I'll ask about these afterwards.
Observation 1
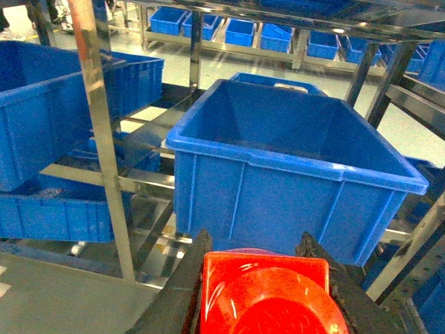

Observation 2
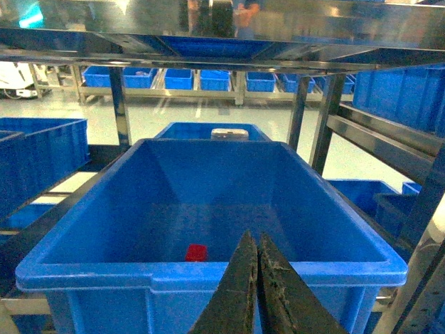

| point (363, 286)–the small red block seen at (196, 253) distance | 29.5cm |
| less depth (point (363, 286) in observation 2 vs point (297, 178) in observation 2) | Point (363, 286) in observation 2 |
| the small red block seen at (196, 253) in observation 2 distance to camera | 48.8cm |
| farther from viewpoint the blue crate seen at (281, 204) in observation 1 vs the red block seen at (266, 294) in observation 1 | The blue crate |
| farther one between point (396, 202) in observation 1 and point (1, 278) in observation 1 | Point (1, 278) in observation 1 |
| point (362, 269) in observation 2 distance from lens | 25.4cm |
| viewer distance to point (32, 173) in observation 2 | 77.0cm |
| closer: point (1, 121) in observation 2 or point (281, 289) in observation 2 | Point (281, 289) in observation 2 |
